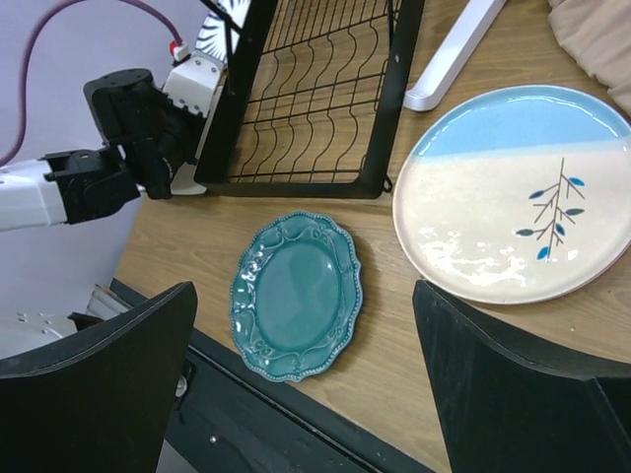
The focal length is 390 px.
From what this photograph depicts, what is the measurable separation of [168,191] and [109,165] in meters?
0.072

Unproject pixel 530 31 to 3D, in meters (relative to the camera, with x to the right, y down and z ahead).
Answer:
(0.220, -0.215, 0.395)

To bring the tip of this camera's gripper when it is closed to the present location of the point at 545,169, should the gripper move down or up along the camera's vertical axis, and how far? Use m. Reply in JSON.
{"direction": "up", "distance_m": 0.080}

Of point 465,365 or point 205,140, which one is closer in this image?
point 465,365

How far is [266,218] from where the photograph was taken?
1.812ft

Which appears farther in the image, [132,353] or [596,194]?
[596,194]

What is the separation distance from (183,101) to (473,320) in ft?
1.580

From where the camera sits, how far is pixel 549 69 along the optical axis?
0.374 metres

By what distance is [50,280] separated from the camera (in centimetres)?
74.0

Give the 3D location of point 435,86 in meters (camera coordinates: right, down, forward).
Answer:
(0.128, -0.167, 0.421)

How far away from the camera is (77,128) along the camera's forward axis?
717 millimetres

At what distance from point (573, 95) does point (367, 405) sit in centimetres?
34.8

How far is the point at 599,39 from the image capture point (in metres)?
0.337

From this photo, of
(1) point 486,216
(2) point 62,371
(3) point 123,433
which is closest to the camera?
(2) point 62,371

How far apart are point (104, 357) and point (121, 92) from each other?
0.380 m

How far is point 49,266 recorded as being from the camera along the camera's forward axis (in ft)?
2.405

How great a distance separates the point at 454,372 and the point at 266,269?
424 millimetres

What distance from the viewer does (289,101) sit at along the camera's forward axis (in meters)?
0.565

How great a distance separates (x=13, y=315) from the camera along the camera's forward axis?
45.2 cm

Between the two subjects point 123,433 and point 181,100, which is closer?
point 123,433

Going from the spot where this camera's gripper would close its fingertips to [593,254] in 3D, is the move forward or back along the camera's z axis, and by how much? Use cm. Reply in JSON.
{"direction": "forward", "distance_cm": 14.9}

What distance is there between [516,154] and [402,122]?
144mm

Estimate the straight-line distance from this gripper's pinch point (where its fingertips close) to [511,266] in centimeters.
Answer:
25.2

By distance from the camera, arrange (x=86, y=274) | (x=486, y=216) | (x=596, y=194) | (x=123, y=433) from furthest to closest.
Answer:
(x=86, y=274) > (x=486, y=216) > (x=596, y=194) > (x=123, y=433)

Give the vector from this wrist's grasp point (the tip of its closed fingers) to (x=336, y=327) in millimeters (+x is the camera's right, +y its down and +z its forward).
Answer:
(26, 76, 268)

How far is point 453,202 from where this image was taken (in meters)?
0.379

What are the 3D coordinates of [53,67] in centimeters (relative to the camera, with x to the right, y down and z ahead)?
(-46.4, -30.0, 67.1)
